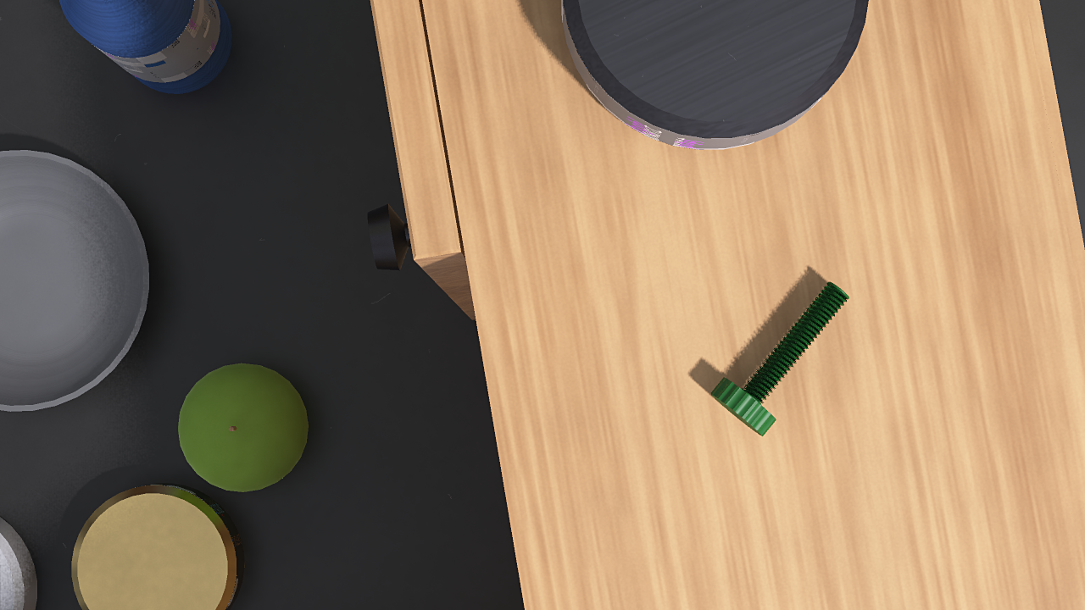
**Question:** For this photo, is the bolt at pixel (x=779, y=363) or the point at (x=254, y=466) closer to the camera?
[A] the bolt at pixel (x=779, y=363)
[B] the point at (x=254, y=466)
**Answer:** [A] the bolt at pixel (x=779, y=363)

**Question:** Less than 0.6 m between the lens and the point at (x=129, y=152)?
[A] Yes
[B] No
**Answer:** [B] No

**Question:** Depth to the point at (x=391, y=416), please.
[A] 4.909 m
[B] 2.284 m
[C] 1.063 m
[D] 10.549 m
**Answer:** [C] 1.063 m

